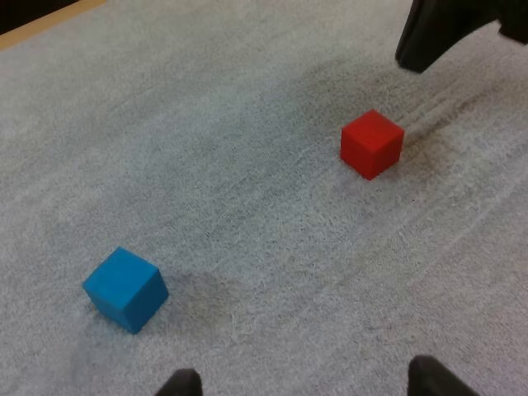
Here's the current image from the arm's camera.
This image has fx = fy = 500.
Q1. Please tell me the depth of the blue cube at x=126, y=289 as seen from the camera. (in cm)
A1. approx. 23.3 cm

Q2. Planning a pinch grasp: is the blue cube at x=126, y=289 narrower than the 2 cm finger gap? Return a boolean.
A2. false

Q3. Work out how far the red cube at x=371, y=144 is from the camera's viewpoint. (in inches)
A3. approx. 11.1 in

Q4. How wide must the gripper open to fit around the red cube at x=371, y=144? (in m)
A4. approx. 0.037 m

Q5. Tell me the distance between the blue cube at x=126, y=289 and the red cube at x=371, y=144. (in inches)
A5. approx. 6.0 in

